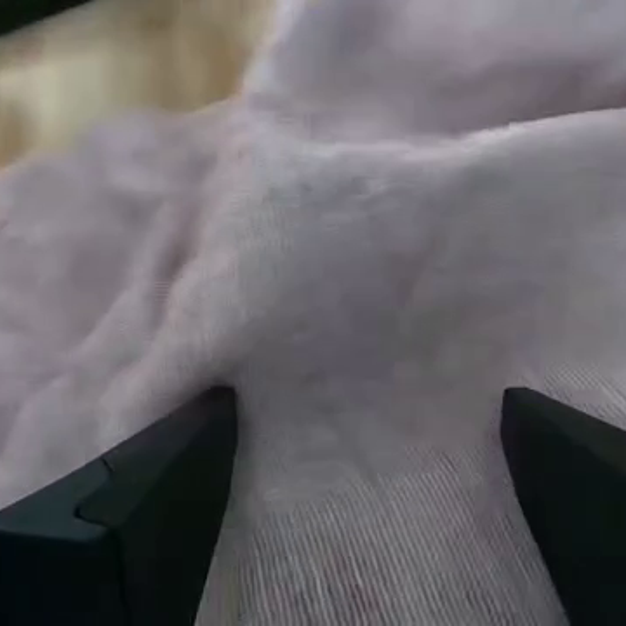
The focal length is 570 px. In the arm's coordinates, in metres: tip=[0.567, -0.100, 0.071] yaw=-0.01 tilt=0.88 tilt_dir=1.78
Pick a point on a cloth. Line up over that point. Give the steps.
Cloth: at (357, 400)
Spot straight below the gripper: (383, 426)
Gap right in the image ≈ -0.005 m
Gap up in the image ≈ 0.006 m
Image right, in the arm's axes = (cos(yaw), sin(yaw)) = (cos(-0.01), sin(-0.01)) = (1.000, -0.010)
Image up, in the arm's axes = (-sin(yaw), cos(yaw)) = (0.010, 1.000)
Move = gap right * image right + gap up * image up = -0.005 * (1.000, -0.010) + 0.006 * (0.010, 1.000) = (-0.005, 0.006) m
Goal = tip + move = (0.567, -0.100) + (-0.005, 0.006) = (0.562, -0.094) m
Length of the move = sqrt((-0.005)^2 + 0.006^2) = 0.008 m
Lined up before moving (within 0.02 m)? 0.008 < 0.02, so yes
